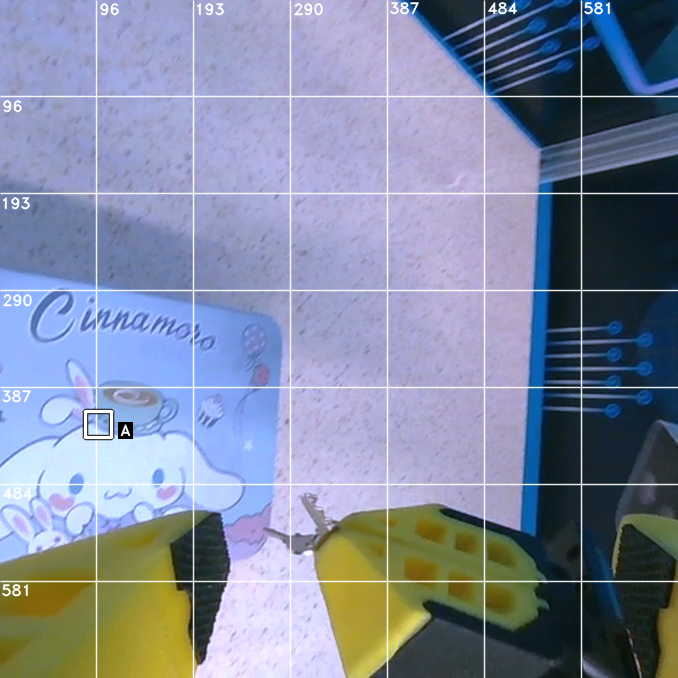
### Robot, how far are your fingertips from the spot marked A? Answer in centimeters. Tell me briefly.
19 centimetres from the fingertips.

